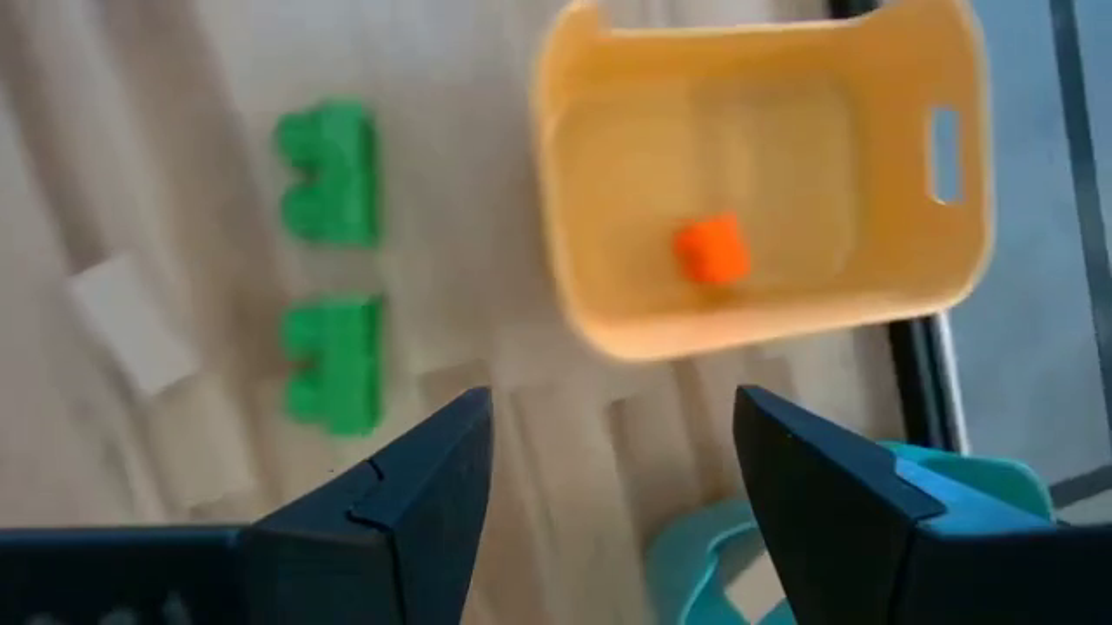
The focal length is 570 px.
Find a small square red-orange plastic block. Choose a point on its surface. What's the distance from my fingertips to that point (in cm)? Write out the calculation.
Where the fingertips would meet: pixel (619, 410), depth ≈ 10.9 cm
Small square red-orange plastic block: pixel (713, 252), depth ≈ 28.7 cm
Forward = object depth − fingertip depth = 28.7 − 10.9 = 17.8 cm
Right of the fingertips ≈ 6.5 cm
Down from the fingertips ≈ -5.0 cm
Distance = √(forward² + right² + down²) = √(17.8² + 6.5² + (-5.0)²) = 19.6 cm
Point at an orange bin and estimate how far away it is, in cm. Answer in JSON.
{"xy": [758, 122], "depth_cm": 31.7}
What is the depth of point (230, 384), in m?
0.273
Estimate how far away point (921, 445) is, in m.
0.347
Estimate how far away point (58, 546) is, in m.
0.036
